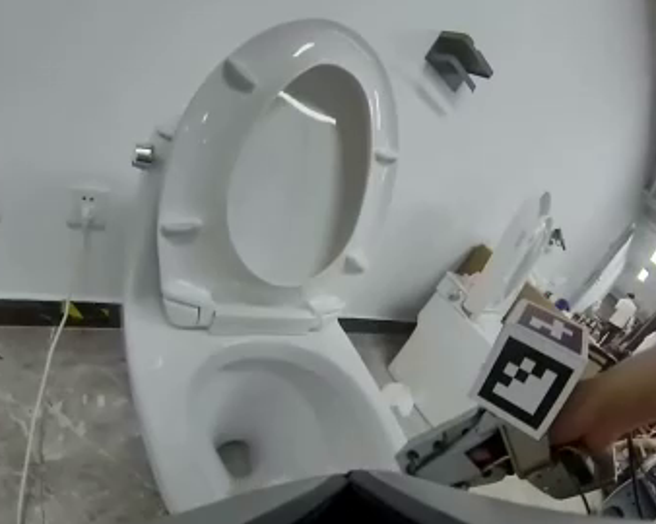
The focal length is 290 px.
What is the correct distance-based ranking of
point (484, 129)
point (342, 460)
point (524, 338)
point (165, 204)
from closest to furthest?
point (524, 338), point (165, 204), point (342, 460), point (484, 129)

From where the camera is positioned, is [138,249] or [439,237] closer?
[138,249]

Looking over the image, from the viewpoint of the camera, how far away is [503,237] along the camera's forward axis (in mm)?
924

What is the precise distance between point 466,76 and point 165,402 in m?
0.989

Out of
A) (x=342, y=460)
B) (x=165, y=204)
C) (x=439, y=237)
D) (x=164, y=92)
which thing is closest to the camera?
(x=165, y=204)

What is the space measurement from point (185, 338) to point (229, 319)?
0.222ft

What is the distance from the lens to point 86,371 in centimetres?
56.2

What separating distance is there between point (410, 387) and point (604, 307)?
496.5cm

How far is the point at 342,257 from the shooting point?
0.486 m

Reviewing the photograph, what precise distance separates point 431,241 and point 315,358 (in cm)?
91.7

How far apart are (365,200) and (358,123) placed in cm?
12.0

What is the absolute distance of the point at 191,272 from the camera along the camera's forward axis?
362mm

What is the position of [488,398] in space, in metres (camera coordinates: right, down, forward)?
(0.118, 0.095, 0.180)

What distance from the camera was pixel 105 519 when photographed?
1.065 feet

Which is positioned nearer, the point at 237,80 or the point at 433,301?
the point at 237,80

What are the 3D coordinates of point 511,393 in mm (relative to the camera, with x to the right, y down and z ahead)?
(130, 87, 170)

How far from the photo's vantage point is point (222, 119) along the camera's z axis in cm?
32.0

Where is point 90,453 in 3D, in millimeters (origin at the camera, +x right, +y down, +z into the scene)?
(-497, 360, 414)

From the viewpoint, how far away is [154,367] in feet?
0.973

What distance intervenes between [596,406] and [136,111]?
2.582ft

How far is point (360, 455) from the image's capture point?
0.388m

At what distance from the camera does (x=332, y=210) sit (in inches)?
19.36

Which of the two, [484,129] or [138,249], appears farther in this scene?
[484,129]
